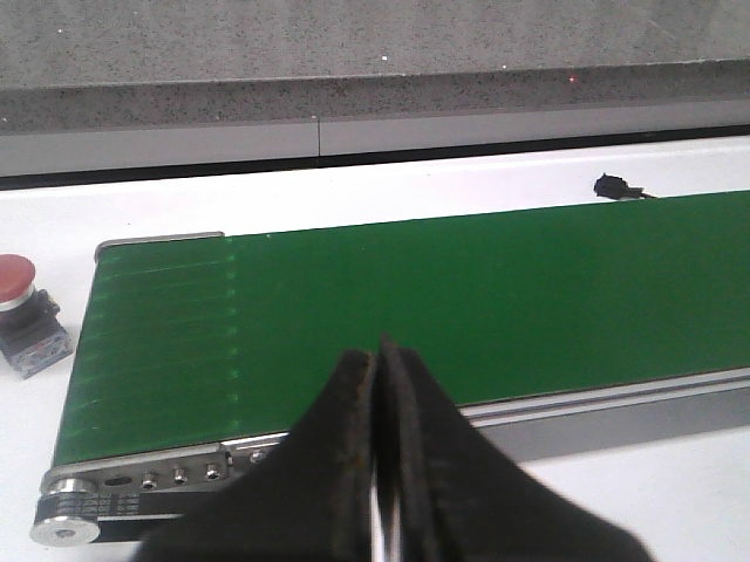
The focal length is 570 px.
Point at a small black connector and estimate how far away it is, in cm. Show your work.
Location: (611, 186)
Edges: (596, 183), (653, 196)
Apparent span = sqrt((653 - 596)^2 + (196 - 183)^2) = 58 px
Physical span: about 5.5 cm
Distance from the camera = focal length * physical span / apparent span = 570 * 5.5 / 58 = 54.1 cm
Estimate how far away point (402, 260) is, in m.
0.373
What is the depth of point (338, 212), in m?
0.515
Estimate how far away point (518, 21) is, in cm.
60.5
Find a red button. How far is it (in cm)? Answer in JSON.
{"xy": [16, 269], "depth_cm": 34.4}
